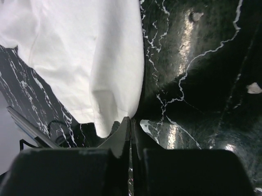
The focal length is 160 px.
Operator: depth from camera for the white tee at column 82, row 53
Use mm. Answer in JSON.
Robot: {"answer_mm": 151}
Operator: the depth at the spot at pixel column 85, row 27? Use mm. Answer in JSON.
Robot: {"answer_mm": 134}
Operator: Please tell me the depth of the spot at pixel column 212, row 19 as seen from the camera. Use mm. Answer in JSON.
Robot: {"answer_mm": 80}
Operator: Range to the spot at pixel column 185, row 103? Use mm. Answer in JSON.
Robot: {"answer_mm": 112}
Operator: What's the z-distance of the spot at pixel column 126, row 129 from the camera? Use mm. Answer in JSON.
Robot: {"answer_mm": 109}
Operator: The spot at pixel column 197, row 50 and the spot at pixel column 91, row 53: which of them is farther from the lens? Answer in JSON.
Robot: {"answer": "spot at pixel column 91, row 53"}
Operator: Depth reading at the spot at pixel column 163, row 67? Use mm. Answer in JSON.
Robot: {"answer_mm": 109}
